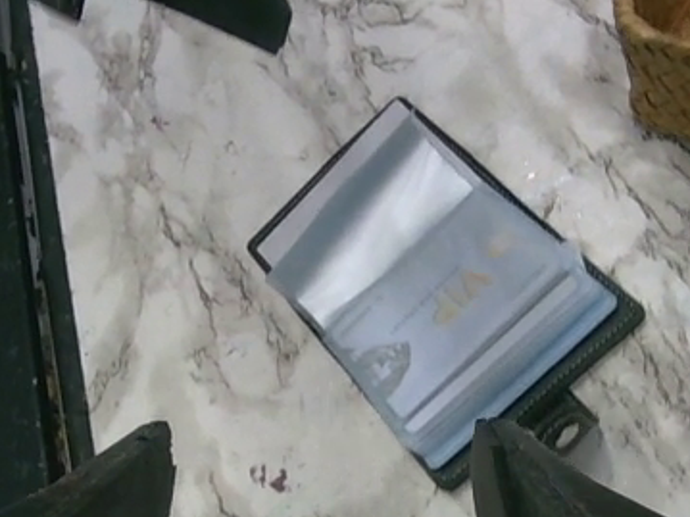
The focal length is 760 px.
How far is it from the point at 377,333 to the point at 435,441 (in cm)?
5.1

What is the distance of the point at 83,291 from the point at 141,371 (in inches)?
2.65

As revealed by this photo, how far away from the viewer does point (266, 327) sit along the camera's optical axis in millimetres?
352

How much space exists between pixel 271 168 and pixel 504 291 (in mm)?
149

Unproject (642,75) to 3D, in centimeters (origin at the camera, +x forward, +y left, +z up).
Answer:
(28.0, -10.9, 6.6)

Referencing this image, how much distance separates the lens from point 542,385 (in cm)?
28.0

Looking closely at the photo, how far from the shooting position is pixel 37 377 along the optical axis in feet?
1.324

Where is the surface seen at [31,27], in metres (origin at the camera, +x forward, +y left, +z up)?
(0.524, 0.210, 0.154)

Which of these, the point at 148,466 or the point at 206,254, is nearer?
the point at 148,466

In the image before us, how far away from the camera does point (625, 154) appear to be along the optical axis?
313 millimetres

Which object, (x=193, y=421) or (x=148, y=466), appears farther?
(x=193, y=421)

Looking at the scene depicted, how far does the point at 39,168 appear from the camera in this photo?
0.469 meters

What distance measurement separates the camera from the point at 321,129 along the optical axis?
385 millimetres

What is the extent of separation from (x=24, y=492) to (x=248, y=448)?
5.24 inches

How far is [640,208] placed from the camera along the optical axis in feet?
0.987

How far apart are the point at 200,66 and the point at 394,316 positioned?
8.32 inches

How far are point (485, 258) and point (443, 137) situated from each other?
0.219 feet

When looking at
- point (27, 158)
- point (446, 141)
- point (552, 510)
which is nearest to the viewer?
point (552, 510)

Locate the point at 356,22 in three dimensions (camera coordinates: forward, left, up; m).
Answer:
(0.403, -0.006, 0.121)

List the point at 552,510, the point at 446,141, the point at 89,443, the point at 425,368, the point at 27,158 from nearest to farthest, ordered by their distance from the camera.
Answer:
1. the point at 552,510
2. the point at 425,368
3. the point at 446,141
4. the point at 89,443
5. the point at 27,158

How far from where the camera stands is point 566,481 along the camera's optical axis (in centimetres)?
10.5

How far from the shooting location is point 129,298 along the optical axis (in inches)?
15.52

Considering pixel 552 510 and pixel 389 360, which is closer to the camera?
pixel 552 510
